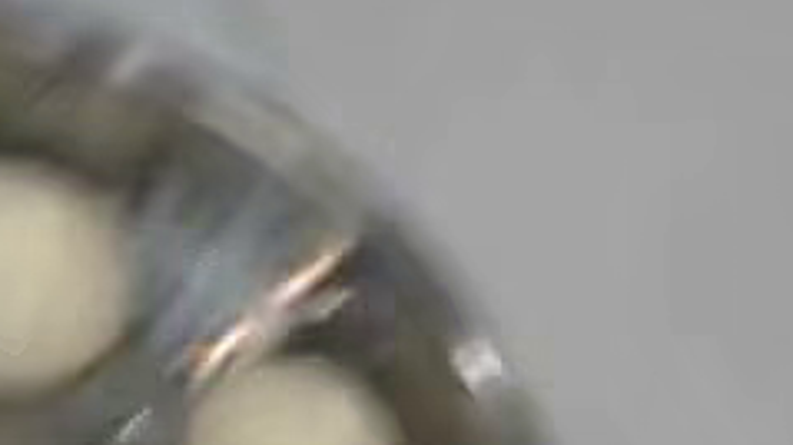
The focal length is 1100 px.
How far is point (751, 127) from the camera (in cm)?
50.7
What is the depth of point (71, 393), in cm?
35.3
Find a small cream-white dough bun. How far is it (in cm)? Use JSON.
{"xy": [8, 267], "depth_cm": 32.3}
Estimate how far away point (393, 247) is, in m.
0.400
